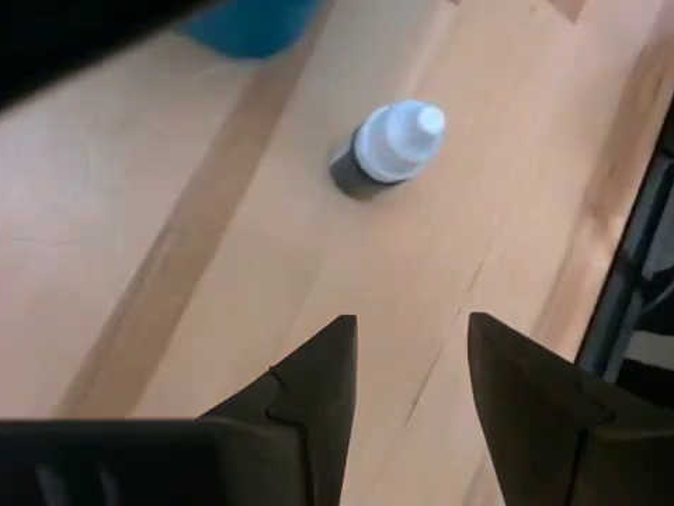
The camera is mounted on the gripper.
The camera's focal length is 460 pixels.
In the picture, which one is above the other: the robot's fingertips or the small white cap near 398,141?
the small white cap near 398,141

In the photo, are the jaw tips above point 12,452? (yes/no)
yes

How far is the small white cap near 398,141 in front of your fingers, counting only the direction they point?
9 millimeters

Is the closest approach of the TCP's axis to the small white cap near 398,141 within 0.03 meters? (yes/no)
no

